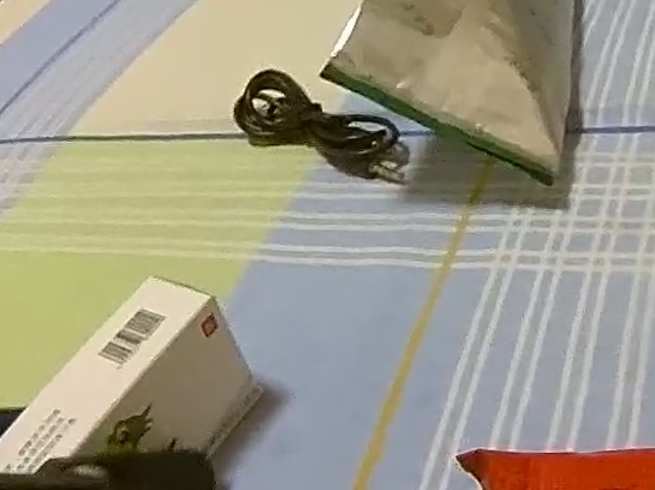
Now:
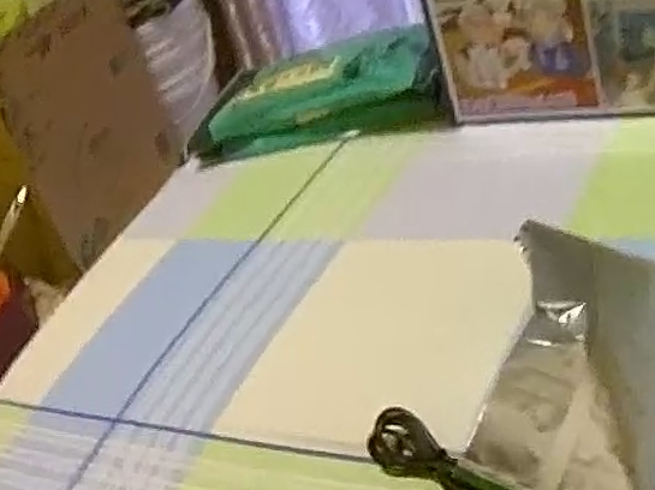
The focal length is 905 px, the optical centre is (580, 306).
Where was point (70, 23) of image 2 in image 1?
out of view
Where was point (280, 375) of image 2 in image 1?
[150, 77]
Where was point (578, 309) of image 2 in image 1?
out of view
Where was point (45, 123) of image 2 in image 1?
out of view
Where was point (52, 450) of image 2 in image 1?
out of view
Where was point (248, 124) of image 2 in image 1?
out of view
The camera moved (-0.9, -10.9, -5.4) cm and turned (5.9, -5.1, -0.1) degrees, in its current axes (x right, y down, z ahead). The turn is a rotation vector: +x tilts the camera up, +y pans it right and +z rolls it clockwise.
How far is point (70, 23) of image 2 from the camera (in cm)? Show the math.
In image 1: out of view, so can't triangulate
Depth by eye ≈ 117.8 cm
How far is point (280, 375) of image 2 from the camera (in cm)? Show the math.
In image 1: (150, 77)
Lens distortion: too large to triangulate
Depth by eye ≈ 48.2 cm
